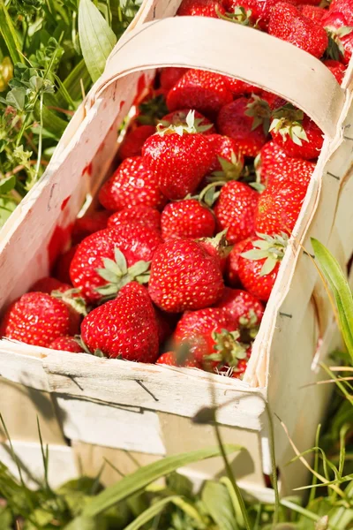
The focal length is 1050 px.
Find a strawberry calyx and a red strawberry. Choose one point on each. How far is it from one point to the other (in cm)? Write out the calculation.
Strawberry calyx: at (184, 126), depth ≈ 53.4 cm
Red strawberry: at (113, 260), depth ≈ 52.2 cm
Difference across the image ≈ 7.7 cm
Depth difference = 53.4 - 52.2 = 1.2 cm
Distance = sqrt(difference across the image^2 + depth difference^2) = sqrt(7.7^2 + 1.2^2) = 7.8 cm
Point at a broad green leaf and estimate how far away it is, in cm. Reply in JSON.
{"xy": [146, 478], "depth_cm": 42.0}
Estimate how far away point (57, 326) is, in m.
0.494
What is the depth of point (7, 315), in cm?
50.1
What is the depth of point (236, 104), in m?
0.563
